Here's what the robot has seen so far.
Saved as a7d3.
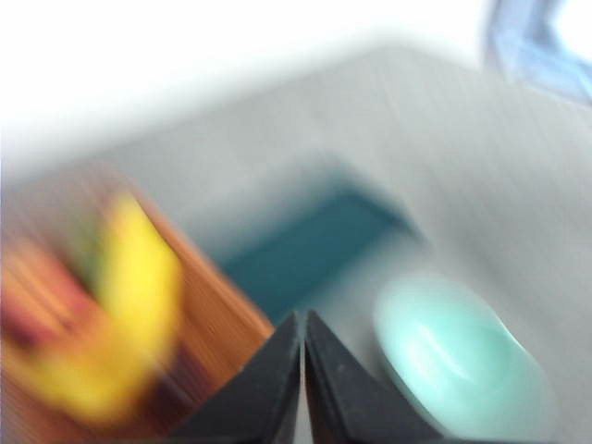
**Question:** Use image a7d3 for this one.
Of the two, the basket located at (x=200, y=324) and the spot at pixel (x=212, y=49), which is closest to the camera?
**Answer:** The basket located at (x=200, y=324), by the look of it.

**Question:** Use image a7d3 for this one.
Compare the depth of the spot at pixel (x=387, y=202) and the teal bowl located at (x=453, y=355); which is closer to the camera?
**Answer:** The teal bowl located at (x=453, y=355).

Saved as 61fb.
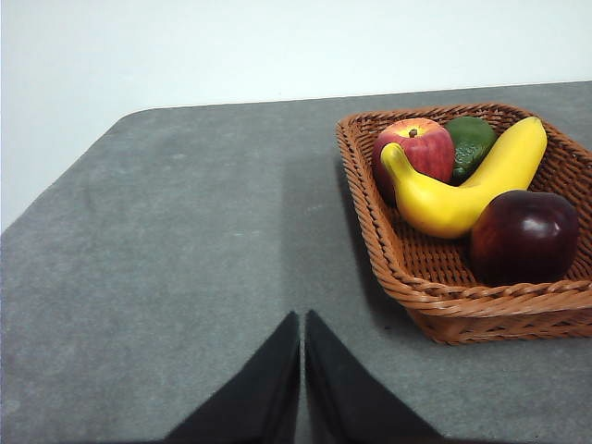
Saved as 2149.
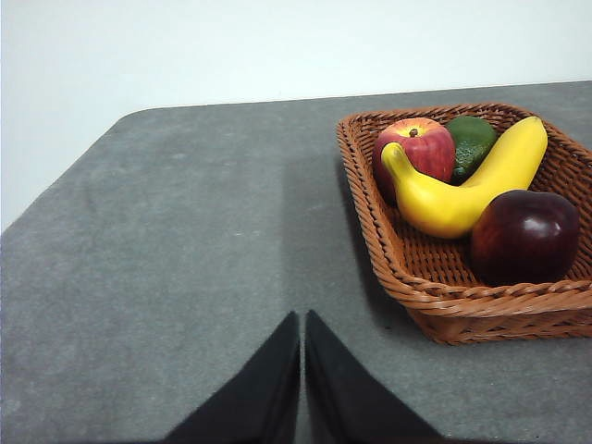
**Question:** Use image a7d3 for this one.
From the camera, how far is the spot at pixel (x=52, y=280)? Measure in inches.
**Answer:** About 14.9 inches from the camera.

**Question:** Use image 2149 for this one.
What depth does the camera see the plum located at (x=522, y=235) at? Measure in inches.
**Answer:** The depth is 10.0 inches.

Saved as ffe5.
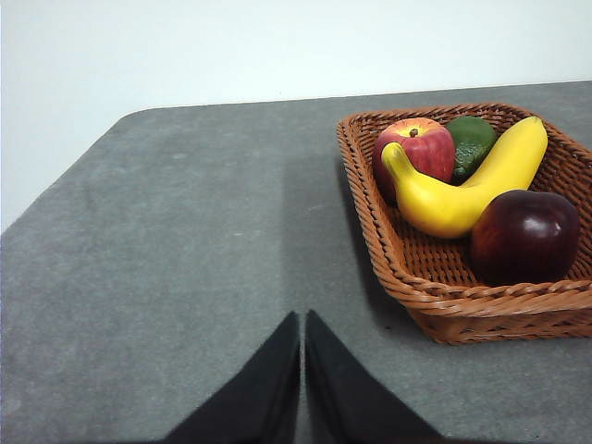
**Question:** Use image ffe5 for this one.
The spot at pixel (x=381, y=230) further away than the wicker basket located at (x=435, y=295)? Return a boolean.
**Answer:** true

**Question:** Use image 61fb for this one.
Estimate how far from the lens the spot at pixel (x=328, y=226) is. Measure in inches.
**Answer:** That's 15.0 inches.

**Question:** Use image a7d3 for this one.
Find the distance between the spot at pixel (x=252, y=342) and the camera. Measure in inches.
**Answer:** Depth: 14.9 inches.

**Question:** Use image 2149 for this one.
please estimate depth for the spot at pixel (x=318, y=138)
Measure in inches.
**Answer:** 22.0 inches, roughly.

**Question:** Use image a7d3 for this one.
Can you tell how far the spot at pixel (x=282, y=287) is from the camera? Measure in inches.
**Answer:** 18.8 inches from the camera.

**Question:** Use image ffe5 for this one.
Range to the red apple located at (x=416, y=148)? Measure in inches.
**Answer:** It's 13.3 inches away.

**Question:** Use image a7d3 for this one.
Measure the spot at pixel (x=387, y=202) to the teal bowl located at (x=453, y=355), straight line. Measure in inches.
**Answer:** I get 9.3 inches.

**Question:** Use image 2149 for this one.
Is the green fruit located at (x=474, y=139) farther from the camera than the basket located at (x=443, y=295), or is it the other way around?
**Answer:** The green fruit.

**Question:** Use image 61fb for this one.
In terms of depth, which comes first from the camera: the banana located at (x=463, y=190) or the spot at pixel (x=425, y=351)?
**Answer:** I'd say the spot at pixel (x=425, y=351).

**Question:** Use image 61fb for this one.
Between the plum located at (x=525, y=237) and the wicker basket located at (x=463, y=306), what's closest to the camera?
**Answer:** The wicker basket is closer.

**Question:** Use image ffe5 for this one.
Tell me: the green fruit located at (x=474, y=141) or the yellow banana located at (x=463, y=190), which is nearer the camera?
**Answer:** Looks like the yellow banana.

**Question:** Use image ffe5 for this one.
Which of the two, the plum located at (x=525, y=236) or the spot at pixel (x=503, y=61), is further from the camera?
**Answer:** Looks like the spot at pixel (x=503, y=61).

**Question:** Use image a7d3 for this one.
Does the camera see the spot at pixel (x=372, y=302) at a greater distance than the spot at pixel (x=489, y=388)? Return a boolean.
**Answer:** true

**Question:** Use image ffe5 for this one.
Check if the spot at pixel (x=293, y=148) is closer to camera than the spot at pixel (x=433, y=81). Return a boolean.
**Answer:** true

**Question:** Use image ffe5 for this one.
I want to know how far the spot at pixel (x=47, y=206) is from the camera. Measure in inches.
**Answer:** I'd estimate 17.4 inches.

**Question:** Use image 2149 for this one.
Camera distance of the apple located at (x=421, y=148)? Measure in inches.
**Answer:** It's 13.3 inches away.

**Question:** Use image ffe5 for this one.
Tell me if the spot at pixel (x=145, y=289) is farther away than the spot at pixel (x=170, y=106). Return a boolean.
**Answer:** false

